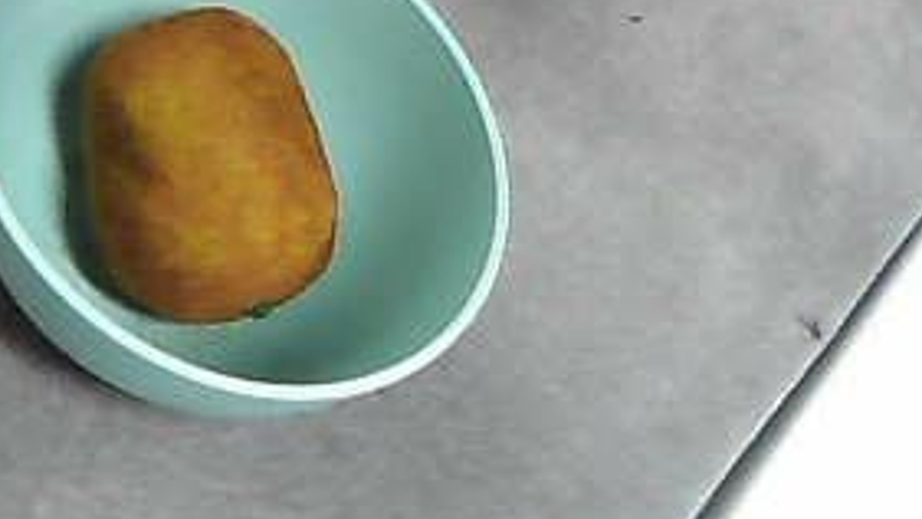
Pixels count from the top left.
Side to side, the width of the golden fruit is about 2.1 inches.
From where the picture was taken, the golden fruit is about 12.3 inches away.
